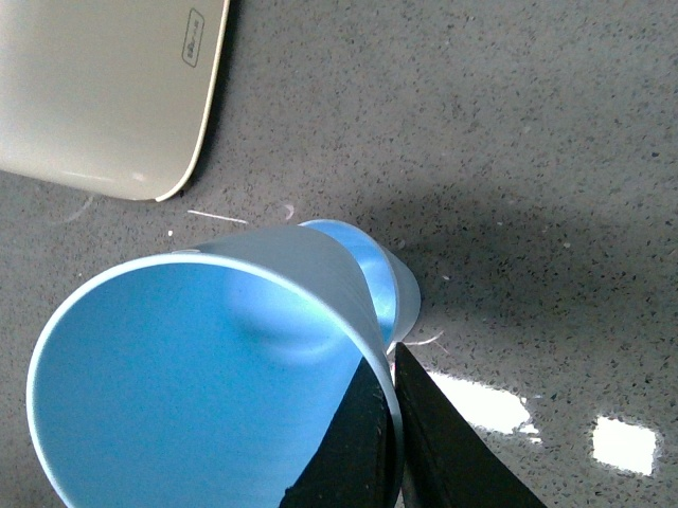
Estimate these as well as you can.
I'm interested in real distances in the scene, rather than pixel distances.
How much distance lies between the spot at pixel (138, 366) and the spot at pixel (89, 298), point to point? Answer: 3.5 centimetres
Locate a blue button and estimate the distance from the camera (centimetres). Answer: I can't answer that: there isn't a blue button in the photo.
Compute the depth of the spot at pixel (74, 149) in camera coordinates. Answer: 25.3 centimetres
